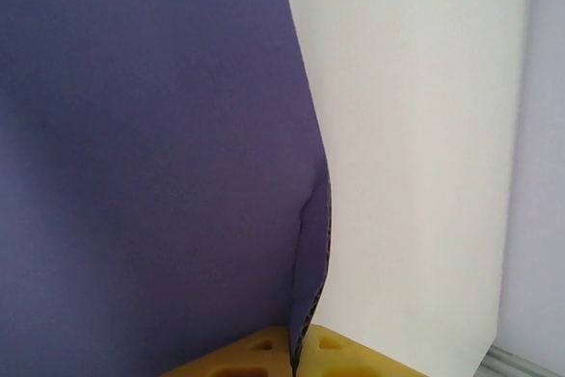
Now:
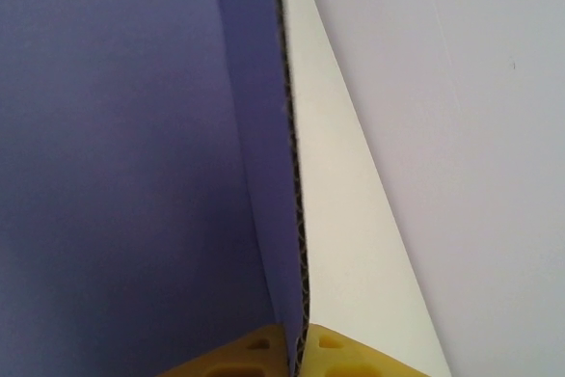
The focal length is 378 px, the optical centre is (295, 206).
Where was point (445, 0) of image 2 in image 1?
out of view
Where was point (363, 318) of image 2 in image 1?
[455, 239]
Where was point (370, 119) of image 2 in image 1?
[548, 11]
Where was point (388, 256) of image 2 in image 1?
[496, 183]
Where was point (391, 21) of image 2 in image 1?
out of view
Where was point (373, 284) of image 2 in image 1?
[474, 208]
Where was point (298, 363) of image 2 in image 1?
on the gripper
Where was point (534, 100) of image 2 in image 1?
out of view
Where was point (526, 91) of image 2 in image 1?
out of view
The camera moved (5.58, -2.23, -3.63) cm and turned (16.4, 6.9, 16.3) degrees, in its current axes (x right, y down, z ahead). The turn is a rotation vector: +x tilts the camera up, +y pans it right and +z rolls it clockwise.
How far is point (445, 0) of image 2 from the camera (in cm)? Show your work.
Match in image 1: out of view, so can't triangulate
Depth ≈ 36.5 cm
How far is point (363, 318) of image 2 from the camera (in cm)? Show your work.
Match in image 1: (455, 239)
Lens distortion: small
Corrected for the turn = (455, 239) rotated by (-16.4, -6.9, -16.3) degrees = (429, 307)
Parallax in x = 429 - 363 = 66 px
Pixels from centre = 429 - 295 = 134 px
Depth = (focal length · move right - pixels from centre · move ahead) / parallax = (378 · 5.58 - 134 · (-3.63)) / 66 = (2109.24 - (-486.42)) / 66 = 2595.66 / 66 = 39.3 cm
